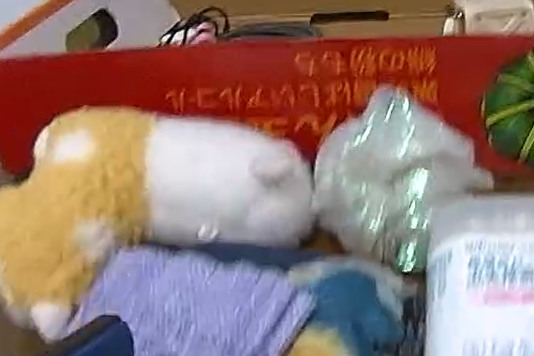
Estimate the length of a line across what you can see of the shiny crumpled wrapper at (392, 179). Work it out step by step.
Physical size ~ 5.8 cm
Endpoints: (339, 243), (443, 120)
Size in pixels = sqrt((443 - 339)**2 + (243 - 120)**2) = 161 px
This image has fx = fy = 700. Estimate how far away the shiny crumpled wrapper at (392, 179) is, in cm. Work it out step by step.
Depth = focal length * physical size / size in pixels = 700 * 5.8 / 161 = 25.2 cm
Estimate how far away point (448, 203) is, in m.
0.222
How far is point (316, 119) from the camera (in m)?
0.305
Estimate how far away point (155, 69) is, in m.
0.301
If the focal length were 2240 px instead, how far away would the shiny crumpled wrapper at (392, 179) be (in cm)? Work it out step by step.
Depth = focal length * physical size / size in pixels = 2240 * 5.8 / 161 = 80.7 cm
